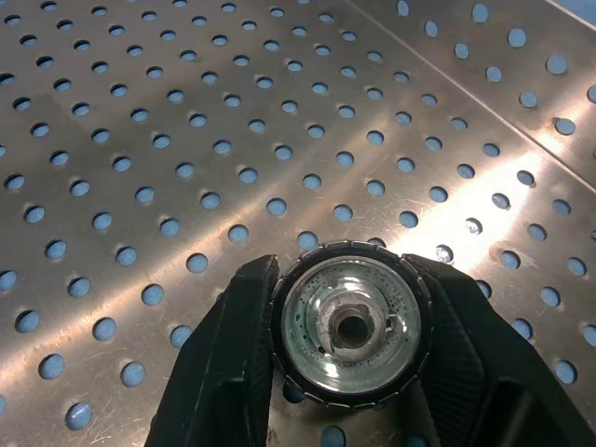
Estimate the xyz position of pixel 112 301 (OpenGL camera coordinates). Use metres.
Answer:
(-0.055, -0.023, -0.112)

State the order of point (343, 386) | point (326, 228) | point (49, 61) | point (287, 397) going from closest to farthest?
point (343, 386)
point (287, 397)
point (326, 228)
point (49, 61)

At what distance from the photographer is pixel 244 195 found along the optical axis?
0.13 m

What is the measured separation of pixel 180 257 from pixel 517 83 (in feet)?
0.48

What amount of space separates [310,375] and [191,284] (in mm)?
52

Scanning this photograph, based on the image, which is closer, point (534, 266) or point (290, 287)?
point (290, 287)

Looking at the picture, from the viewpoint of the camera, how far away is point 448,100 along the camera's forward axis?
15.7 cm

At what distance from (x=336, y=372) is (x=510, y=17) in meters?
0.15

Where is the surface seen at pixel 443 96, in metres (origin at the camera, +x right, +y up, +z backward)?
(0.065, 0.056, -0.158)

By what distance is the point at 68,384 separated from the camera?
0.10 meters

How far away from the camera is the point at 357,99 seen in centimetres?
15.4

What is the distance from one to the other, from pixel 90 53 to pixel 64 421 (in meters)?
0.14

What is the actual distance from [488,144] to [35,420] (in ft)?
0.58

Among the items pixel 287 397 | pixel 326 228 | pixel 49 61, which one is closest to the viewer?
pixel 287 397

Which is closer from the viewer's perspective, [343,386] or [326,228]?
[343,386]

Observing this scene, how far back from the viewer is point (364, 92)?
0.513 feet

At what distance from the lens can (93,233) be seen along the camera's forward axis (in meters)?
0.12

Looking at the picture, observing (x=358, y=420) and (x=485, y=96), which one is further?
(x=485, y=96)

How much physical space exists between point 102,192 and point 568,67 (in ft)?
0.58

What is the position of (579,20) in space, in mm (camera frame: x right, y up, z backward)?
(103, 75, -132)

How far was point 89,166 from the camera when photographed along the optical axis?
0.13 meters

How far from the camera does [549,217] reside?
0.439 feet

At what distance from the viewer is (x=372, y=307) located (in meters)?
0.08
